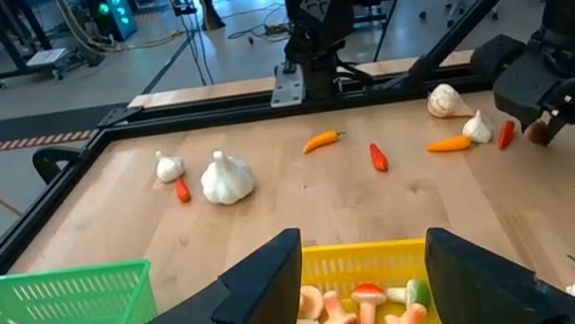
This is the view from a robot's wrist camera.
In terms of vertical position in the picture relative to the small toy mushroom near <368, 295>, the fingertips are further up.
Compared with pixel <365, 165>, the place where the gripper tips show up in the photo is lower.
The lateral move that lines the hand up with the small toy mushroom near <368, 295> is 2 cm to the right.
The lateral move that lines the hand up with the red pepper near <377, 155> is 5 cm to the right.
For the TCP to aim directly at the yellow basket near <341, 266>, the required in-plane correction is 0 cm to the left and 12 cm down.
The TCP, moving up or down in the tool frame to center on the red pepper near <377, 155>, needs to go 8 cm down.
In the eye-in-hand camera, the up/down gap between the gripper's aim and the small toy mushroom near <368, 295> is 14 cm down.
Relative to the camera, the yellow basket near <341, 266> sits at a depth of 33 cm.
